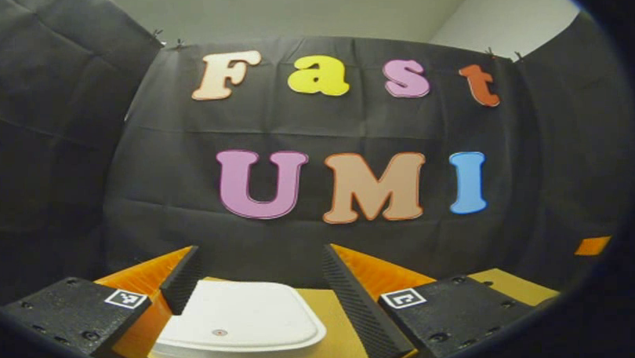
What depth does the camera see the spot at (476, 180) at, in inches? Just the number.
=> 33.0
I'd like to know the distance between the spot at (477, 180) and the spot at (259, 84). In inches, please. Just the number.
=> 38.9
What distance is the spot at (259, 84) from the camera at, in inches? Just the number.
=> 36.3
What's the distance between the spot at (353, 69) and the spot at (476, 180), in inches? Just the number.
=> 28.5
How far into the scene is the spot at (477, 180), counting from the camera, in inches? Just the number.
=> 32.9
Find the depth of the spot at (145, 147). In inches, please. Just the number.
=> 32.7
